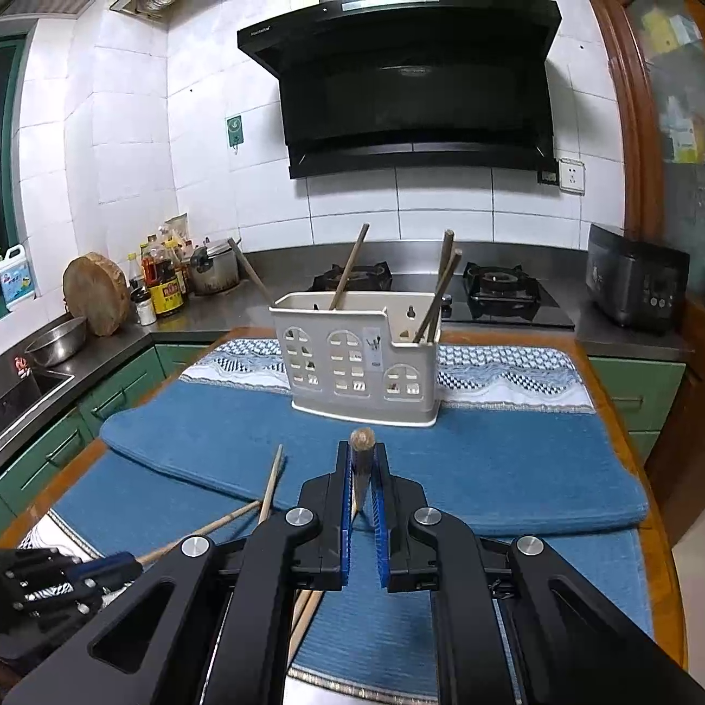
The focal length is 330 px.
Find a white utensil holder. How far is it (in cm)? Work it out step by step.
Position in the image: (353, 360)
Edges: (353, 421), (354, 292)
Apparent size = sqrt((354 - 353)**2 + (421 - 292)**2) = 129 px
True size ~ 15.7 cm
Distance from the camera = focal length * true size / apparent size = 330 * 15.7 / 129 = 40.2 cm
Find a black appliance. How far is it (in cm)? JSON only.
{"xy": [350, 103], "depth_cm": 81.8}
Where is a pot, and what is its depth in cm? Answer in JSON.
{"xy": [211, 263], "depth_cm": 108.2}
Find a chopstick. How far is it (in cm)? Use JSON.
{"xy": [431, 314], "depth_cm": 29.8}
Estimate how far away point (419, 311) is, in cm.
37.2
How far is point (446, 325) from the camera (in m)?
0.710
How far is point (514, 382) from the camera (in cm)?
43.8
